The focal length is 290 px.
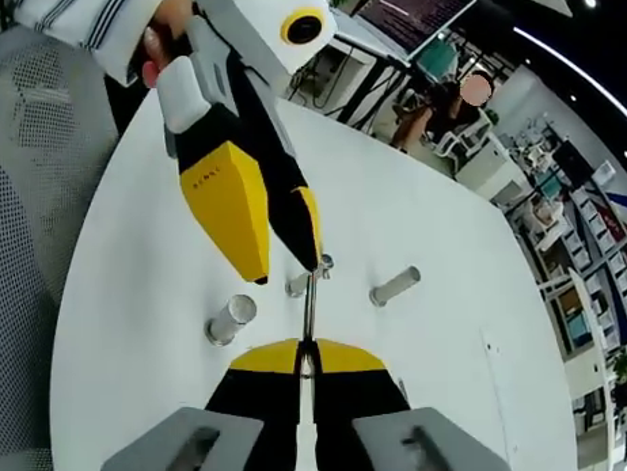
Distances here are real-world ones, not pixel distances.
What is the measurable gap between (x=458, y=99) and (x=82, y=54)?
2364 millimetres

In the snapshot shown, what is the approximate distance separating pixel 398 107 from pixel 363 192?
201.4 centimetres

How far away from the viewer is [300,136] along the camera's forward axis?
1.493 ft

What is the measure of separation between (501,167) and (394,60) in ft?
9.823

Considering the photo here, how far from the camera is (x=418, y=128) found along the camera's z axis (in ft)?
6.214

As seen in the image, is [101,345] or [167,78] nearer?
[167,78]

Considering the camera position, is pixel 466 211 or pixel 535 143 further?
pixel 535 143

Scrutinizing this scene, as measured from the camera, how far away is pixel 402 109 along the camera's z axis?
83.09 inches

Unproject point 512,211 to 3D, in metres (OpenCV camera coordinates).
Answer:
(2.686, -0.269, 3.185)

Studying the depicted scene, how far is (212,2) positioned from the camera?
0.359 feet

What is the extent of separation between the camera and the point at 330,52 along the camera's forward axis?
6.690 ft

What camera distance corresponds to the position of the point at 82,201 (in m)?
0.219

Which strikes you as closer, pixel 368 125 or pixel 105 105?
pixel 105 105

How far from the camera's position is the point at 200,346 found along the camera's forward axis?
20.5 centimetres

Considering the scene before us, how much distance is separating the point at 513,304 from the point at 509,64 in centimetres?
595.1

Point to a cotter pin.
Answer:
[308, 304]

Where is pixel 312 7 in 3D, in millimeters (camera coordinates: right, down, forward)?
(2, -125, 122)

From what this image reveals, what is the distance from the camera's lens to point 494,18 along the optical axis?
1100 millimetres
